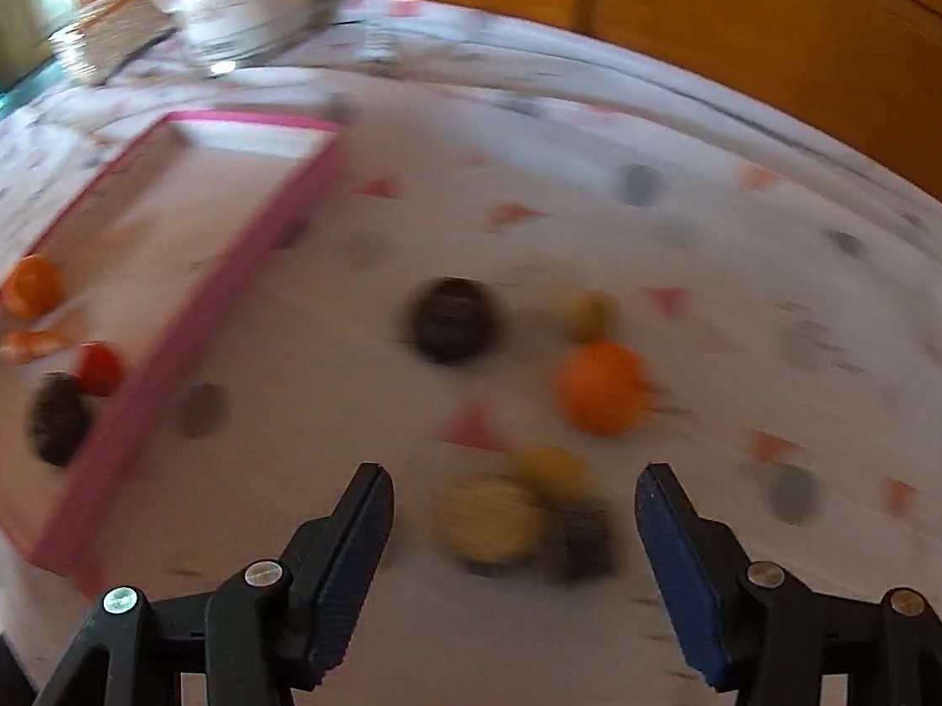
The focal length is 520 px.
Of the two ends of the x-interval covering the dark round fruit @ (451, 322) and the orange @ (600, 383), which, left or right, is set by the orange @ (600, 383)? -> right
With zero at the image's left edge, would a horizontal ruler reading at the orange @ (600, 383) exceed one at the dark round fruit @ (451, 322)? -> yes
